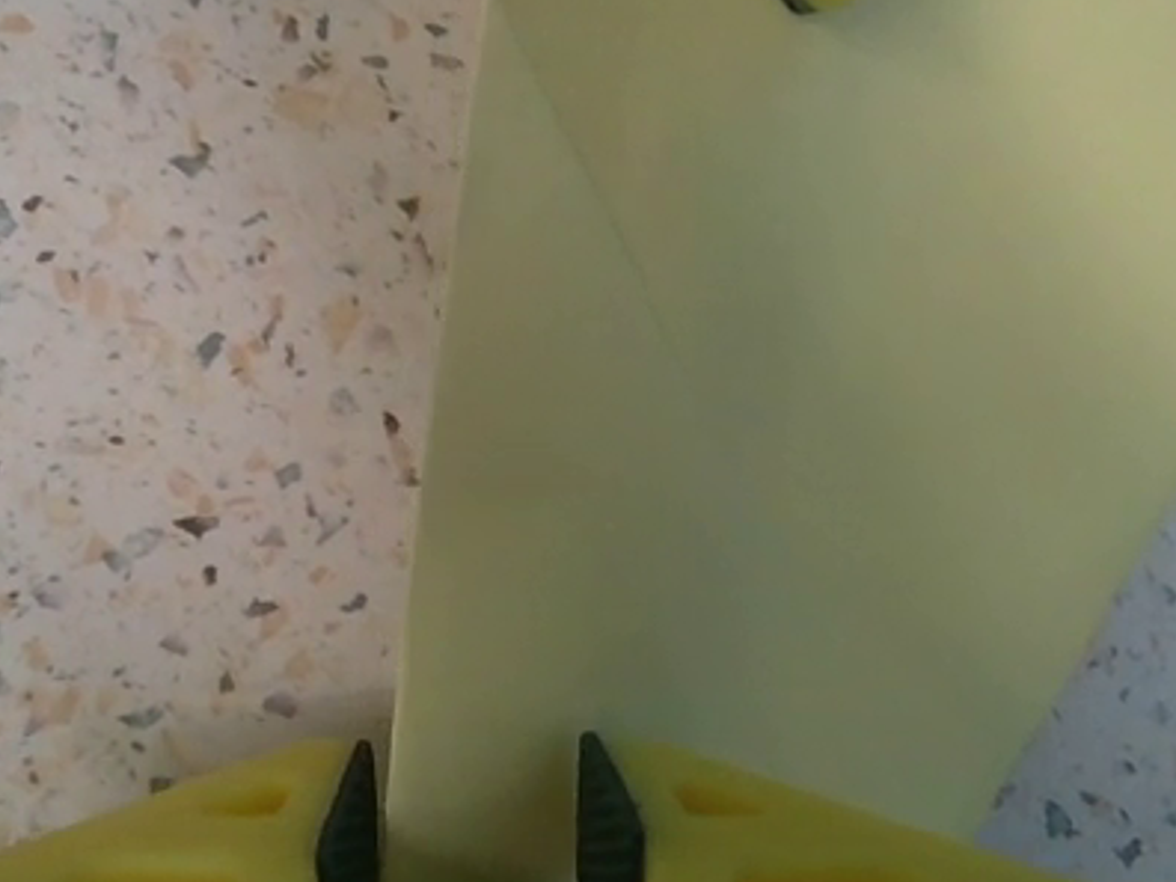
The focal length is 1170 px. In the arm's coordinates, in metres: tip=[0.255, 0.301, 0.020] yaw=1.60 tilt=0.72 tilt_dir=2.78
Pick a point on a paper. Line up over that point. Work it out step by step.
Paper: at (844, 387)
Where the gripper would land: (475, 798)
Error right in the picture ≈ 0.038 m
Error up in the picture ≈ 0.035 m
Picture right, in the arm's axes = (cos(yaw), sin(yaw)) = (cos(1.60), sin(1.60)) = (-0.029, 1.000)
Picture up, in the arm's axes = (-sin(yaw), cos(yaw)) = (-1.000, -0.029)
Move = error right · picture right + error up · picture up = 0.038 · (-0.029, 1.000) + 0.035 · (-1.000, -0.029) = (-0.036, 0.037) m
New position = tip + move = (0.255, 0.301) + (-0.036, 0.037) = (0.219, 0.338) m
Length of the move = √((-0.036)² + 0.037²) = 0.052 m
Lined up before moving (within 0.02 m)? 0.052 ≥ 0.02, so no
